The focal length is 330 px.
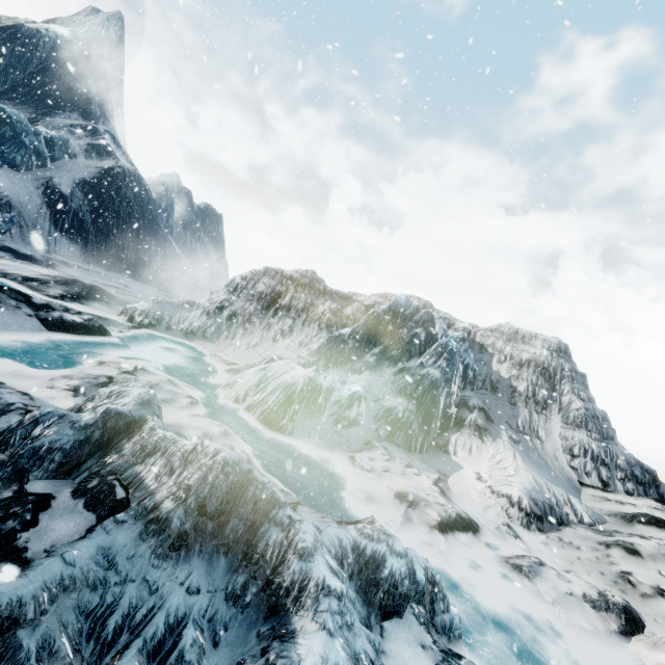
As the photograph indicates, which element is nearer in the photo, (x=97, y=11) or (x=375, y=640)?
(x=375, y=640)

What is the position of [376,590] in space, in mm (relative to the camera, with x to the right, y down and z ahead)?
(448, 2619, 3373)

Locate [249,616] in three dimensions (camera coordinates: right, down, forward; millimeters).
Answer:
(-663, 2282, 2670)

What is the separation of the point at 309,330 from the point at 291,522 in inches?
517

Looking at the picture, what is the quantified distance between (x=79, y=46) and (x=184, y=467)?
64124mm

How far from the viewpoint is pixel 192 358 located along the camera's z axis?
39.7 feet

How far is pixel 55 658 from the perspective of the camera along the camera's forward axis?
200 centimetres

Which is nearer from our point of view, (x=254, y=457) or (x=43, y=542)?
(x=43, y=542)

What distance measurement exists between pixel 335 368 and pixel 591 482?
9.05 m

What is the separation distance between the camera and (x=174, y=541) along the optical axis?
2777 millimetres

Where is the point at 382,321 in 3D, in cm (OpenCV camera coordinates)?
(218, -47, 1437)

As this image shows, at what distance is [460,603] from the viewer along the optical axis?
4.64 m

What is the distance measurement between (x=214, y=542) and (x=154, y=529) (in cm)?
52

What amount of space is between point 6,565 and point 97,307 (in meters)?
14.3

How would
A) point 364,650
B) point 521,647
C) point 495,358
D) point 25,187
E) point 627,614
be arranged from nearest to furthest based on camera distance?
1. point 364,650
2. point 521,647
3. point 627,614
4. point 495,358
5. point 25,187

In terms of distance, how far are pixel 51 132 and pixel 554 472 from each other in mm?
48349

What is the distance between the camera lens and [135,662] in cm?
213

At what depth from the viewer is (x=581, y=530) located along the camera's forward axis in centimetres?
754

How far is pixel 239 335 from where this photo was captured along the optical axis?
51.3ft

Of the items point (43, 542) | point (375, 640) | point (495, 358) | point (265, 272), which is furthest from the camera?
point (265, 272)

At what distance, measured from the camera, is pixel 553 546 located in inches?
273

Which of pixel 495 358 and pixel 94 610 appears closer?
pixel 94 610

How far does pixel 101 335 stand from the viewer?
10.1 m
